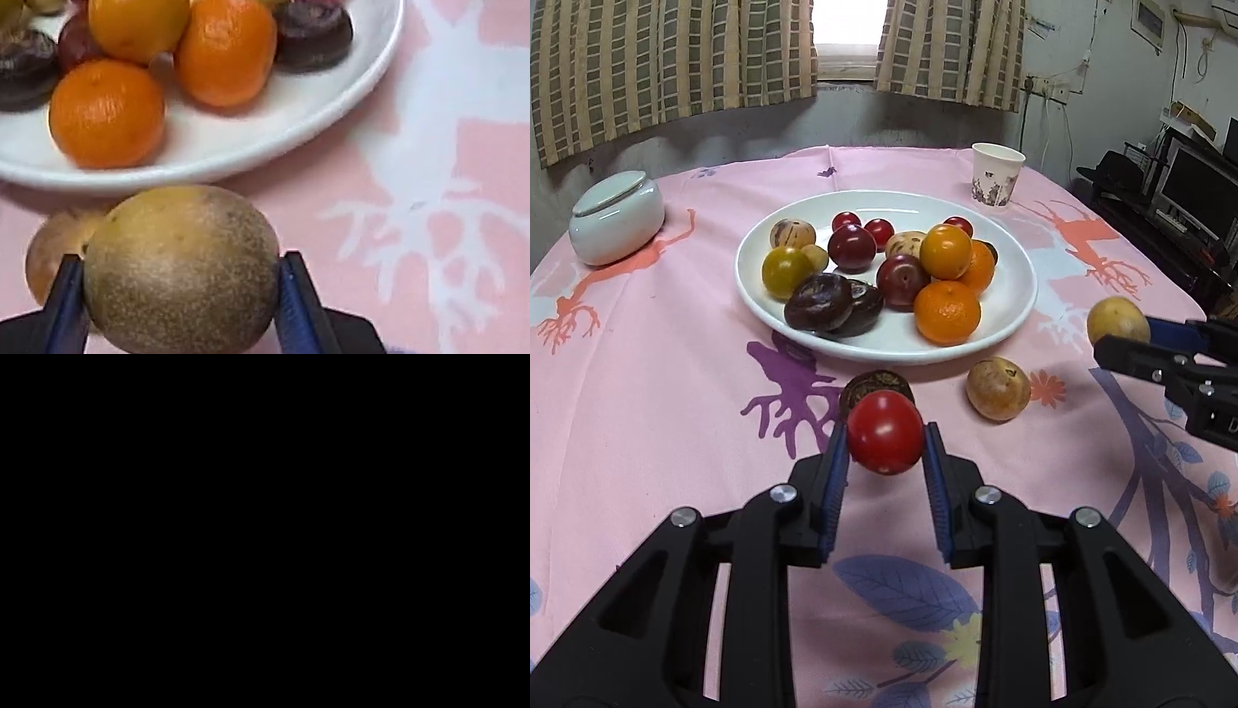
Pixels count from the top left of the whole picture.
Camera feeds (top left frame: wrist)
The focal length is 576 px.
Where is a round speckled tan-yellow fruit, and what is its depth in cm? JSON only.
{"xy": [182, 272], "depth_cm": 10.4}
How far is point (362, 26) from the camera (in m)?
0.27
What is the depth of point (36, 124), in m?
0.26
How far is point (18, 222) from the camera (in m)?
0.23
